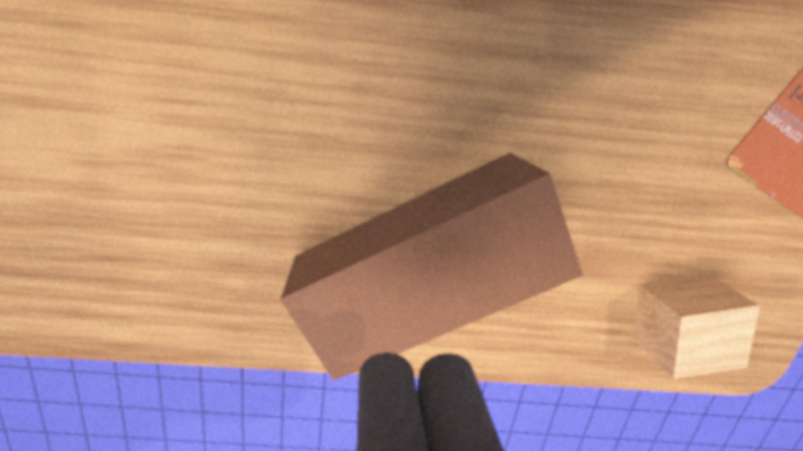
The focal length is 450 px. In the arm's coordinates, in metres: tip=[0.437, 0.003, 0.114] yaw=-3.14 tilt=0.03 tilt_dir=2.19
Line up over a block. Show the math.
Block: at (432, 265)
Going straight down, the gripper lands at: (399, 297)
Error right in the image ≈ 0.009 m
Error up in the image ≈ 0.010 m
Image right, in the arm's axes = (cos(yaw), sin(yaw)) = (cos(-3.14), sin(-3.14)) = (-1.000, -0.002)
Image up, in the arm's axes = (-sin(yaw), cos(yaw)) = (0.002, -1.000)
Move = error right × image right + error up × image up = 0.009 × (-1.000, -0.002) + 0.010 × (0.002, -1.000) = (-0.009, -0.010) m
Goal = tip + move = (0.437, 0.003) + (-0.009, -0.010) = (0.428, -0.007) m
Length of the move = √((-0.009)² + (-0.010)²) = 0.013 m
Already lined up (within 0.02 m)? 0.013 < 0.02, so yes
